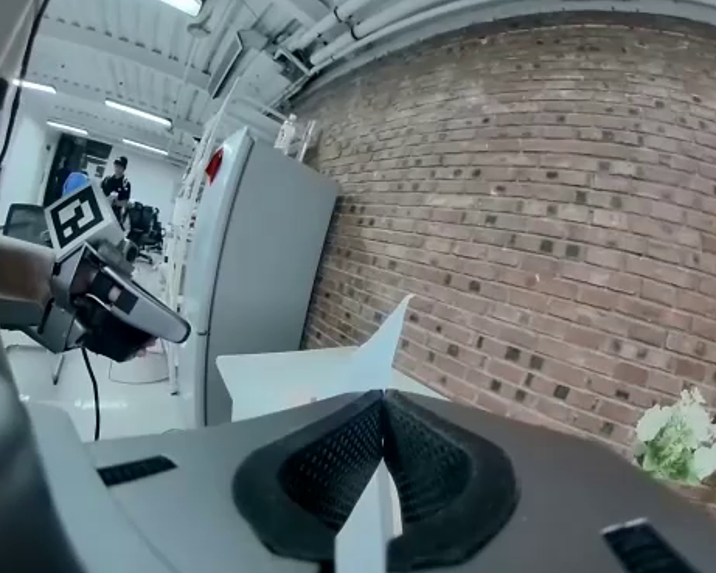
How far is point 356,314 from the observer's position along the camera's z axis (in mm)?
1111

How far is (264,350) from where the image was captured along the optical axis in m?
1.133

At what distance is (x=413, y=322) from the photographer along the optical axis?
89.0 cm

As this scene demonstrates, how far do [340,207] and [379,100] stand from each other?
716 mm

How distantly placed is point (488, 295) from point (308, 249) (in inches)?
34.03

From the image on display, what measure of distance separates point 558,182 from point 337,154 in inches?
49.10

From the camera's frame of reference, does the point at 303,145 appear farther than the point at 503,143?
Yes

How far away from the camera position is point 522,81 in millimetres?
614

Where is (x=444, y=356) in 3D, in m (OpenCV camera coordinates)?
(0.307, 0.254, 0.786)

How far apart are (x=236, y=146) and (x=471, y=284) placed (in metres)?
1.051

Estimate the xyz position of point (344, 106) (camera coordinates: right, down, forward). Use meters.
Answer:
(-0.129, -1.283, 1.429)

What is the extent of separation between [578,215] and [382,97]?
125.1 centimetres

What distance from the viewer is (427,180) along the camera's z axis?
2.972ft

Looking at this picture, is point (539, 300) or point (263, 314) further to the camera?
point (263, 314)

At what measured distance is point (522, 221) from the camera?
0.635 meters

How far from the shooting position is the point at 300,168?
3.348 feet

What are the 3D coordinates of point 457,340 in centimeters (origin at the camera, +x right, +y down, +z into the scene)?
(34.2, 19.3, 76.0)

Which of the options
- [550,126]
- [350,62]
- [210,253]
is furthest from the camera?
[350,62]

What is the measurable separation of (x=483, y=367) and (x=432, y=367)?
0.627ft

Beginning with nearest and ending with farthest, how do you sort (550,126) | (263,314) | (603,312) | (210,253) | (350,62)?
(603,312) → (550,126) → (210,253) → (263,314) → (350,62)

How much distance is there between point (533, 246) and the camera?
23.92 inches

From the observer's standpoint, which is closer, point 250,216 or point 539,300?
point 539,300

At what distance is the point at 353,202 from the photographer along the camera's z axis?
1.215 meters
